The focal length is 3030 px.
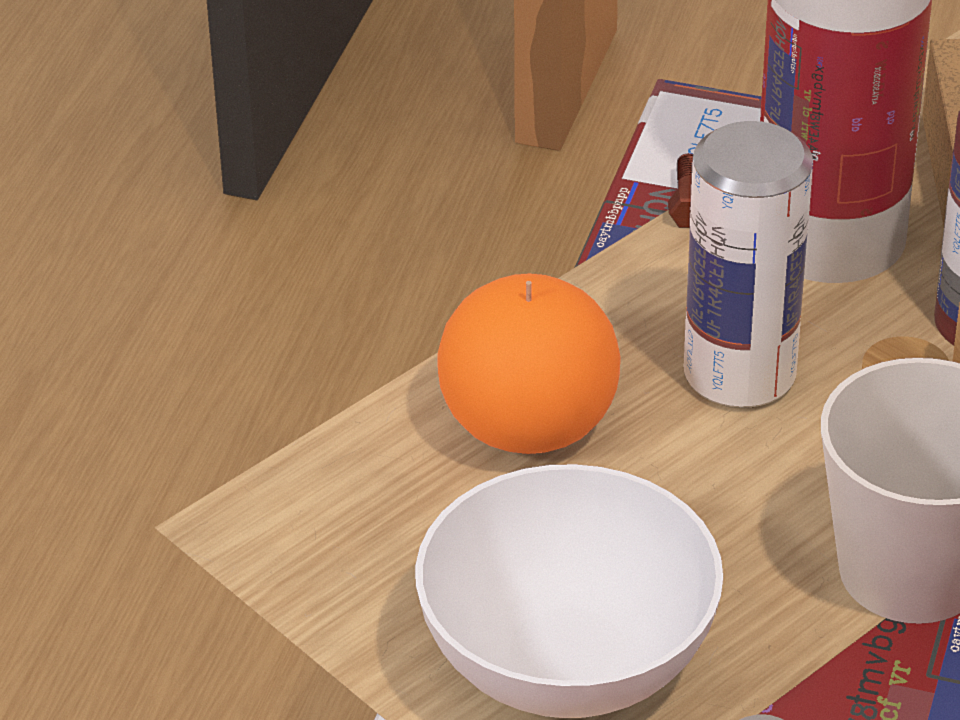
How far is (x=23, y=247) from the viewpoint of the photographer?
113.83 inches

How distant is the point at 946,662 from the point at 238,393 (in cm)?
150.0

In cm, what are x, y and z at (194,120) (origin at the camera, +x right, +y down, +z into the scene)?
(-28.6, -24.0, 303.6)

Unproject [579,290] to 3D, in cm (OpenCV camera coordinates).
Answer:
(4.5, -3.2, 137.8)

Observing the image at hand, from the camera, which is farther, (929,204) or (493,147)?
(493,147)

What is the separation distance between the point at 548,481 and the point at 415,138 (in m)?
1.720

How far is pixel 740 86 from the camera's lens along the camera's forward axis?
3.068m

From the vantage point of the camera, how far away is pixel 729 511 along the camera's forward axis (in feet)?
4.483

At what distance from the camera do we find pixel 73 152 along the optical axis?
3000mm

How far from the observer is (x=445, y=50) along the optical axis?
312.0 cm

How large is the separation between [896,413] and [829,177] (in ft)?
0.525

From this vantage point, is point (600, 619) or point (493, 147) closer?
point (600, 619)

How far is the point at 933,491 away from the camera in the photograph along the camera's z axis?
1.346 m

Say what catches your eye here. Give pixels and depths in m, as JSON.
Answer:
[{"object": "bowl", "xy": [569, 588], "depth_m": 1.324}]

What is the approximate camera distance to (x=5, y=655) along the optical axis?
8.201ft

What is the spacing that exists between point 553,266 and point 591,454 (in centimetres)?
147.2

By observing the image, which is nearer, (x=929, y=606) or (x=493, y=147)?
(x=929, y=606)

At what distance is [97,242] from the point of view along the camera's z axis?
2.896 metres
